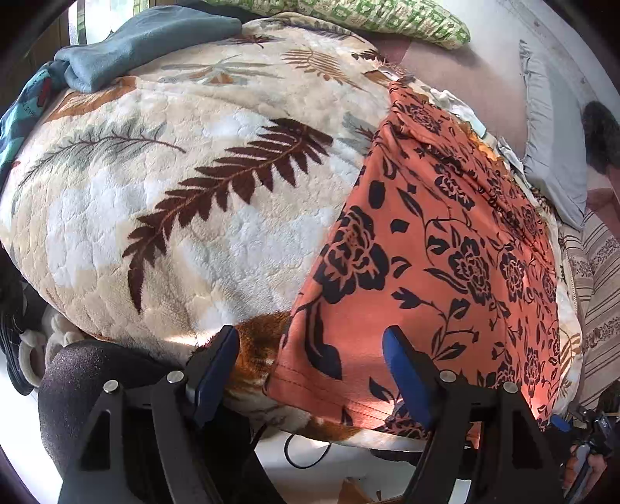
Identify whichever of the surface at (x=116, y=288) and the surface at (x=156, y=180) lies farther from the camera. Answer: surface at (x=156, y=180)
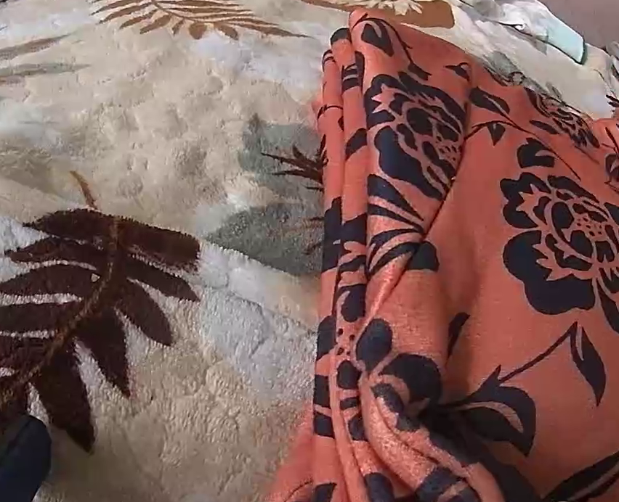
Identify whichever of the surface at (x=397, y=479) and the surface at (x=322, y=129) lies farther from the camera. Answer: surface at (x=322, y=129)
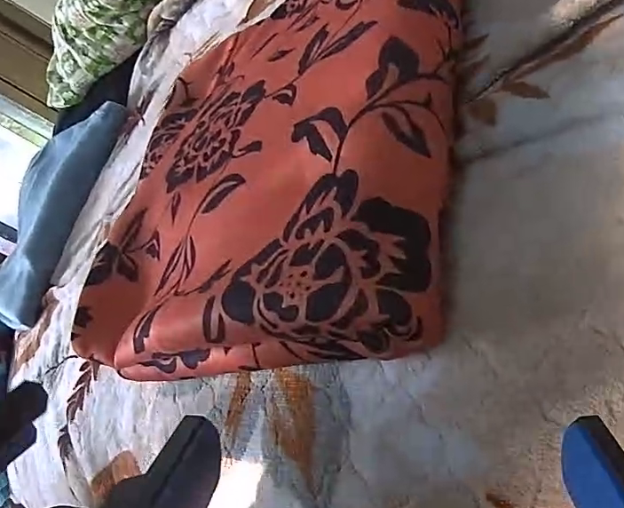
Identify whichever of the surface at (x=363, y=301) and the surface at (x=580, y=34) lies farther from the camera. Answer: surface at (x=580, y=34)
